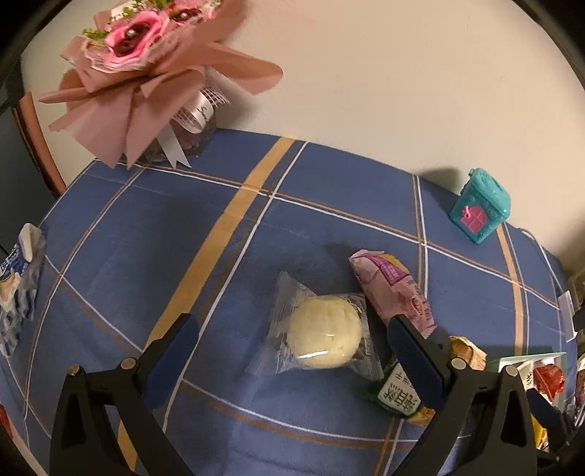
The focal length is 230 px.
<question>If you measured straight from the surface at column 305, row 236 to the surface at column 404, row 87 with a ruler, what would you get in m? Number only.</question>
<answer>0.268</answer>
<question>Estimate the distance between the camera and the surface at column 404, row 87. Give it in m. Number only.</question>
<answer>0.232</answer>
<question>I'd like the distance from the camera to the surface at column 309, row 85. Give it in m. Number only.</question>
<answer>0.278</answer>
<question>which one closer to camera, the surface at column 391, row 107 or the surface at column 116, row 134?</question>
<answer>surface at column 116, row 134</answer>
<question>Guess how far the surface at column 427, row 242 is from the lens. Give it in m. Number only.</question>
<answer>0.253</answer>
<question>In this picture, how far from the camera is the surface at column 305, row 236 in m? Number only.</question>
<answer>0.243</answer>
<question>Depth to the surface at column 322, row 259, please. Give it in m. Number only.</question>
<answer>0.229</answer>
